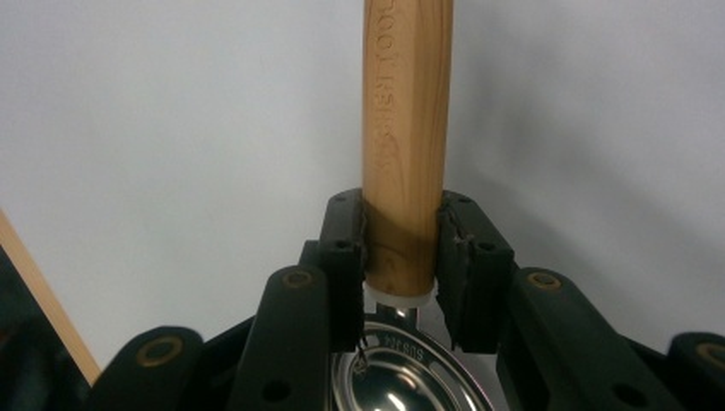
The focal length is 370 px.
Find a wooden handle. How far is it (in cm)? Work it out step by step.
Pixel: (406, 76)
Edge pixels: (365, 146), (444, 148)
Apparent size = sqrt((444 - 365)**2 + (148 - 146)**2) = 79 px
Physical size ~ 1.9 cm
Distance from the camera = focal length * physical size / apparent size = 370 * 1.9 / 79 = 8.9 cm
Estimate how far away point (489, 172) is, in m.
0.135
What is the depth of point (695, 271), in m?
0.119
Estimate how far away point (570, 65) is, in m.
0.130
